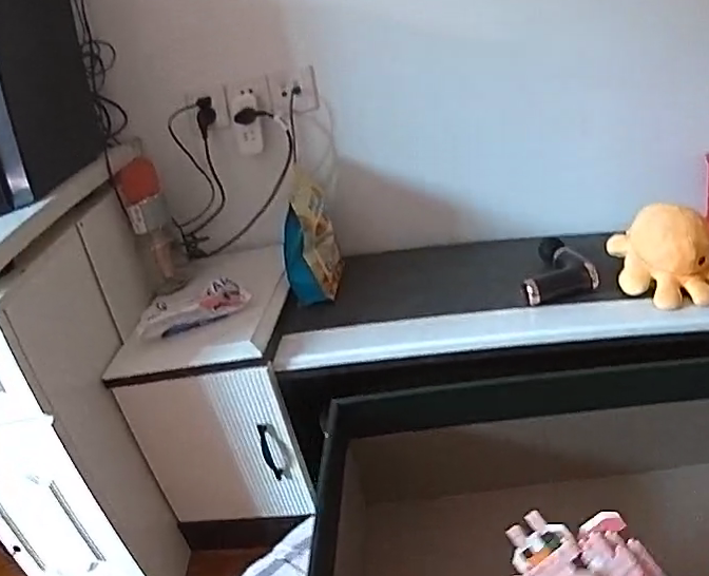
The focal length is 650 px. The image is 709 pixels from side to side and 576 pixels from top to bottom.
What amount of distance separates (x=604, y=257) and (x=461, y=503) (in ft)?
3.099

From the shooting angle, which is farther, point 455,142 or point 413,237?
point 413,237

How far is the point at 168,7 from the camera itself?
1116mm

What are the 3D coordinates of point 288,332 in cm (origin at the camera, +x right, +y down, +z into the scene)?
(-10.8, 7.1, 106.5)

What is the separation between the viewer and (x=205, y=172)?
1.232 metres

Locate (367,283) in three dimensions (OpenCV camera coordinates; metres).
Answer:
(0.023, -0.009, 1.167)

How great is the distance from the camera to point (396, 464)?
24.5cm

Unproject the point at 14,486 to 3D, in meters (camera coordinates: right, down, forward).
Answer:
(-0.583, 0.287, 0.946)

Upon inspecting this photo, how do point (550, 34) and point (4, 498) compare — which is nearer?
point (4, 498)

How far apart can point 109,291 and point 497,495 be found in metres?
0.969

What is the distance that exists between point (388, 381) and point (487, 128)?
50.9 centimetres

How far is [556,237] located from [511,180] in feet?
0.497

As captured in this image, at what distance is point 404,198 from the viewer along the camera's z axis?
1239 mm

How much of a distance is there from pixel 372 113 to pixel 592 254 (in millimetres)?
474

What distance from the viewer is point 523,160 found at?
117.6 centimetres

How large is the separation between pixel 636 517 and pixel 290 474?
0.900m

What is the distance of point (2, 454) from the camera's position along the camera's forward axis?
91.0 cm

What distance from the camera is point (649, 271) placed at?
95.2 centimetres

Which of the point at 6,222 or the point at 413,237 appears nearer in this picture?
the point at 6,222

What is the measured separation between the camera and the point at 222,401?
3.315ft

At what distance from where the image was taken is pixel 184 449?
3.516ft

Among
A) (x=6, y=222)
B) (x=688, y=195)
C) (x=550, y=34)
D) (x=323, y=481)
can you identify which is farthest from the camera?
(x=688, y=195)

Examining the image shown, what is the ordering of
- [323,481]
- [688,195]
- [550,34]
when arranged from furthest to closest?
1. [688,195]
2. [550,34]
3. [323,481]
